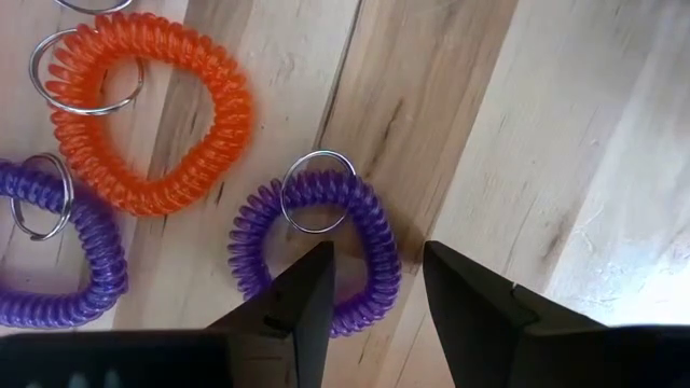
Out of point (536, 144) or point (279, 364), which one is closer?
point (279, 364)

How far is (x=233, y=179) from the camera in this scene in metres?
0.103

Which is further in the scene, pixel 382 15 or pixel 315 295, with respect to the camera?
pixel 382 15

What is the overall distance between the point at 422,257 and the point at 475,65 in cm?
6.0

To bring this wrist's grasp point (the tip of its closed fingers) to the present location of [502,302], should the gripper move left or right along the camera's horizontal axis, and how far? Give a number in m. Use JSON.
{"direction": "right", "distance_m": 0.018}

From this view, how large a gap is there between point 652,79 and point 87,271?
183 millimetres

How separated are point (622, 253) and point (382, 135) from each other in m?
0.091

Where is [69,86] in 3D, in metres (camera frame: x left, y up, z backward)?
(0.072, 0.028, -0.088)

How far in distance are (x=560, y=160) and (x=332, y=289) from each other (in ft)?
0.265

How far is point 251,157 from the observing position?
0.102m

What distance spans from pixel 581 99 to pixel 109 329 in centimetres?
16.4

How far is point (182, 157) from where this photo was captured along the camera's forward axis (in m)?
0.100

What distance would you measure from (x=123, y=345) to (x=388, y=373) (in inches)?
4.07

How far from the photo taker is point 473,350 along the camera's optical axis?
0.072 metres

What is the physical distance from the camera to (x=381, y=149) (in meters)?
0.105

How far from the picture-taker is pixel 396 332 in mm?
116

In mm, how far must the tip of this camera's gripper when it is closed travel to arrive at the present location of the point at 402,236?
8

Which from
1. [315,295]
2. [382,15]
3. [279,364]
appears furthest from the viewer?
[382,15]

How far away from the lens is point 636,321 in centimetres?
12.2

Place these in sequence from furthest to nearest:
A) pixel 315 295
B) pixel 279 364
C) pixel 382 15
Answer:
1. pixel 382 15
2. pixel 315 295
3. pixel 279 364

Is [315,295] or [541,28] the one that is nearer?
[315,295]

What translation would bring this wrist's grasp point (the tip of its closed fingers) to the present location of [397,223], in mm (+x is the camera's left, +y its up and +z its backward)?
(-4, 9, 0)

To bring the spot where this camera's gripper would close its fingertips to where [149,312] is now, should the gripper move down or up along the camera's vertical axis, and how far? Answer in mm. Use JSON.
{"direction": "down", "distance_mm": 19}

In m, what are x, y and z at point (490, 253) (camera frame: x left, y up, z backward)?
(-0.045, -0.019, -0.113)

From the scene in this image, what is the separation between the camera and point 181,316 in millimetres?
110

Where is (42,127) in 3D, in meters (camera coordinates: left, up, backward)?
(0.087, 0.019, -0.097)

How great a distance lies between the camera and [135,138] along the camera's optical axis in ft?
0.323
